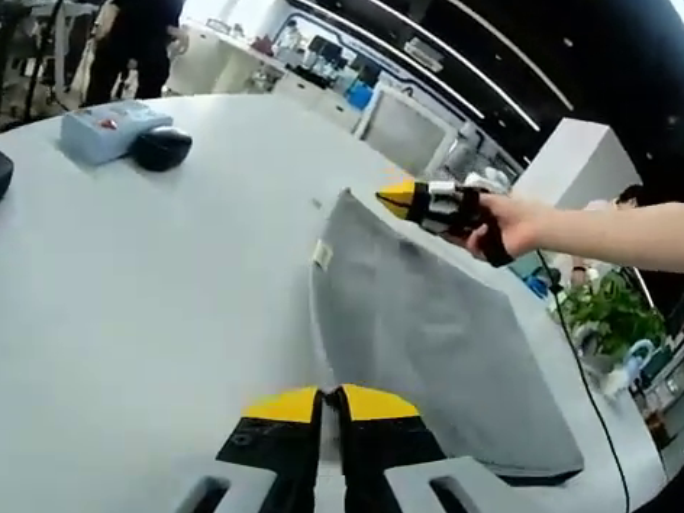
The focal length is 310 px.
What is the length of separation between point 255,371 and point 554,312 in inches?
38.62

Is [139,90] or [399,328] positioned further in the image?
[139,90]

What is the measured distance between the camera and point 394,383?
0.205 meters

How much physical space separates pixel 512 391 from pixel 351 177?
45.8cm

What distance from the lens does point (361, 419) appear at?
8.5cm

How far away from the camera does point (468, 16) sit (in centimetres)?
277.1

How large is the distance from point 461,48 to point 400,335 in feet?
17.177

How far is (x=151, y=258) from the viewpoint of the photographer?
16.6 centimetres

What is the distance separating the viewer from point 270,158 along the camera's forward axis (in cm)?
40.8

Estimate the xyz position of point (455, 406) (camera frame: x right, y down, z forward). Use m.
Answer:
(0.093, 0.124, 0.218)

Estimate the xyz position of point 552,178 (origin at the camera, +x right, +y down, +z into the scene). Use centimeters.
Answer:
(254.6, -91.3, 297.9)

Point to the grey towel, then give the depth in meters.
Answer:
[436,338], 0.277 meters

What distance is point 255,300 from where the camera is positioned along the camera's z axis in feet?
0.647

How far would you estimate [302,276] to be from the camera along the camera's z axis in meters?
0.249

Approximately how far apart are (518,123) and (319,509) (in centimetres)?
627.6

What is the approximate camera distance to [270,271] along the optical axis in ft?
0.751

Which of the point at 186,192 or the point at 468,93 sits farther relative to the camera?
the point at 468,93

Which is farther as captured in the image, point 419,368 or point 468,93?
point 468,93

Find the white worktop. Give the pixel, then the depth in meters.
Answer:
[139, 316], 0.134 meters
